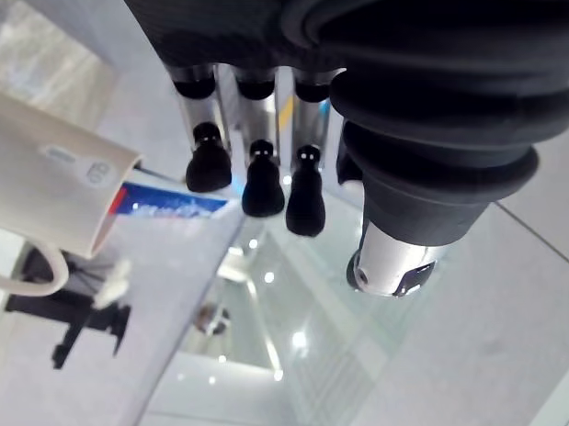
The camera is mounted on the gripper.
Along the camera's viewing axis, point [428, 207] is 7 centimeters out.
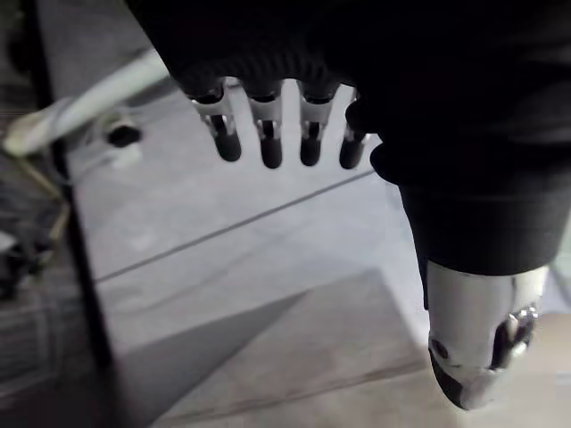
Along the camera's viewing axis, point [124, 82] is 61 centimeters out.
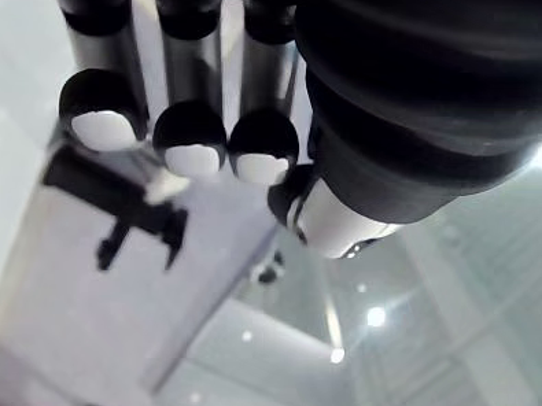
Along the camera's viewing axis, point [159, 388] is 71 centimeters out.
